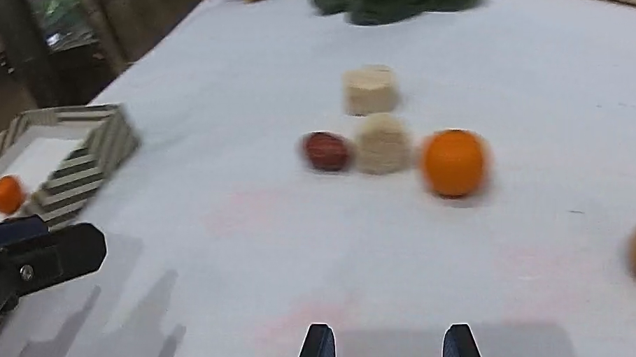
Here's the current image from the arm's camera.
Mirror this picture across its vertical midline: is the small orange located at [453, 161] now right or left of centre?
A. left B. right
A.

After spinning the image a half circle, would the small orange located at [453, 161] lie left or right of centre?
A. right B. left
B.

